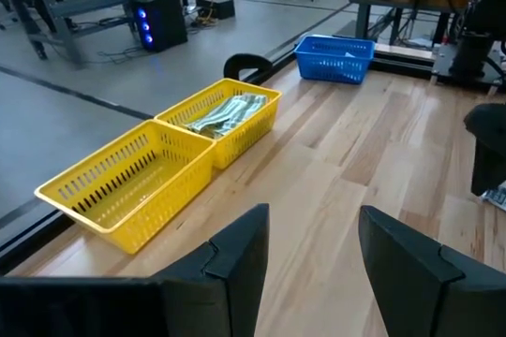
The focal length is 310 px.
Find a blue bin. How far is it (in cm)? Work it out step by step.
Pixel: (334, 59)
Edges: (297, 56), (369, 62)
Span in the image = √((369 − 297)² + (62 − 56)²) = 72 px
True span ≈ 14.1 cm
Distance = focal length × true span ÷ span in the image = 310 × 14.1 ÷ 72 = 60.7 cm
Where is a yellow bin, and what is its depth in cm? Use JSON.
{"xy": [128, 187], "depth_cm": 37.6}
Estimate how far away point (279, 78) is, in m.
0.645
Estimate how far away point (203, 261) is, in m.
0.066
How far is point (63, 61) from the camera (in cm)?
306.2
